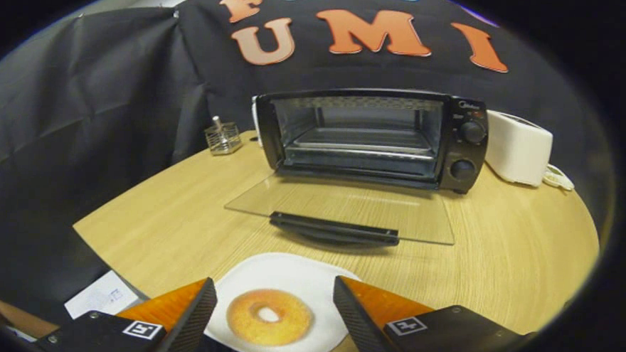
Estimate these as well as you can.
Query: Checking: how far is the donut seen at (269,316) from my camera right now? Report lengths in millimetres. Answer in a sentence.
Result: The donut seen at (269,316) sits 166mm from the camera.
Query: Length of the straight line joining the donut seen at (269,316) and the dark handle seen at (335,227)? Report lengths in millimetres. Answer in a sentence.
Result: distance from the donut seen at (269,316) to the dark handle seen at (335,227) is roughly 117mm
Query: Length of the straight line joining the plate seen at (303,273) and pixel (97,249)? Report lengths in millimetres. Tell me briefly.
Result: Straight-line distance, the plate seen at (303,273) to pixel (97,249): 406mm.
Query: Does pixel (421,190) appear closer to the camera than the plate seen at (303,273) in this picture? (yes/no)
Result: No.
Query: Find the real distance, not the image one, between pixel (226,129) and pixel (411,252). Report lengths in millimetres. Answer in a sentence.
Result: A string stretched from pixel (226,129) to pixel (411,252) would measure 598mm.
Query: What's the range from the camera to pixel (226,129)? Report lengths in millimetres. Answer in a sentence.
Result: The distance between the lens and pixel (226,129) is 635mm.
Query: How far off is pixel (274,146) from whoever took this picture? Report lengths in millimetres. Answer in a sentence.
Result: Pixel (274,146) appears at a camera distance of 395mm.
